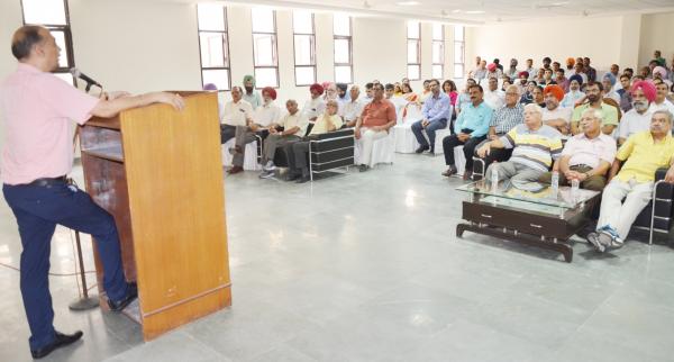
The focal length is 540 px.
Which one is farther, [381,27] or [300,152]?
[381,27]

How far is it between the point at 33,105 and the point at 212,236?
1074mm

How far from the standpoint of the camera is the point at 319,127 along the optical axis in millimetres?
7191

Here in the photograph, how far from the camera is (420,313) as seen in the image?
9.83ft

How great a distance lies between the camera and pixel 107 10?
869 cm

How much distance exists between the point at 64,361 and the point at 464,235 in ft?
9.94

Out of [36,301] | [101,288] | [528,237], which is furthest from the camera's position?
[528,237]

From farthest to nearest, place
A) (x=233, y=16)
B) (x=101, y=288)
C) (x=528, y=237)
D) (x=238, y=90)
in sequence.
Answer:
(x=233, y=16), (x=238, y=90), (x=528, y=237), (x=101, y=288)

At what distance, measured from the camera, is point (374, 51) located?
13.9 metres

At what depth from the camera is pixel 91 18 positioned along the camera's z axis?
8.53m

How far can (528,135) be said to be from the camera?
5016mm

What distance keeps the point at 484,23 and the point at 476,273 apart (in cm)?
1517

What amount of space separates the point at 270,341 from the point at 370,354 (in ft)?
1.70

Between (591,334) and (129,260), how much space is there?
8.55ft

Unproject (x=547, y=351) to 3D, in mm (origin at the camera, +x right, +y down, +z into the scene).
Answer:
(1008, 814, 2562)

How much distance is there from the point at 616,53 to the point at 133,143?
16095 mm

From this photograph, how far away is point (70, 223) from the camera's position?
8.36 ft

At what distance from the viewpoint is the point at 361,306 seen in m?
3.10

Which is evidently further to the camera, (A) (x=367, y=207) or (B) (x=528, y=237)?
(A) (x=367, y=207)

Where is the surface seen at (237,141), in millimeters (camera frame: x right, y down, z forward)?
(-1424, -571, 7672)

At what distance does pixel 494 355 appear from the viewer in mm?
2529

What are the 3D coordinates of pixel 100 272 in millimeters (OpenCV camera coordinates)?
(-1383, 535, 3133)
